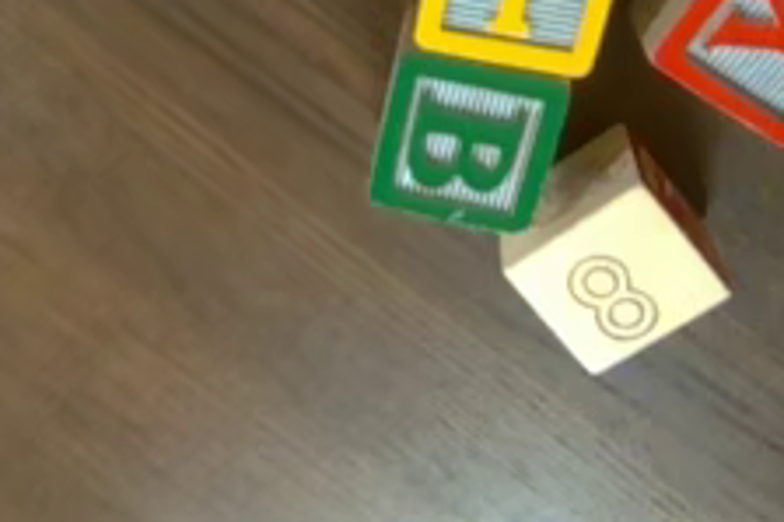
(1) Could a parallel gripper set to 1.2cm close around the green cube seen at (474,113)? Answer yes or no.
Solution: no
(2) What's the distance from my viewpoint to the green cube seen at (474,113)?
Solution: about 19.6cm
